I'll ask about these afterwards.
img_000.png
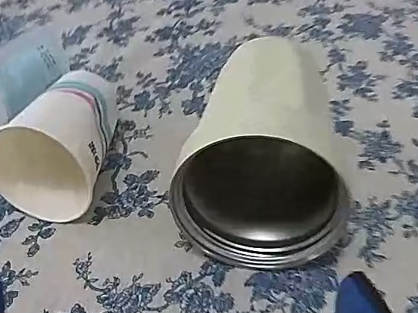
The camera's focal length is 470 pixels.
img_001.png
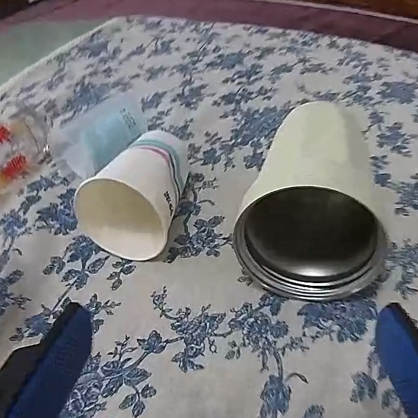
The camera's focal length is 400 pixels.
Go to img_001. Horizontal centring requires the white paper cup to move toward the right.
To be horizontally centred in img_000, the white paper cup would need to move right.
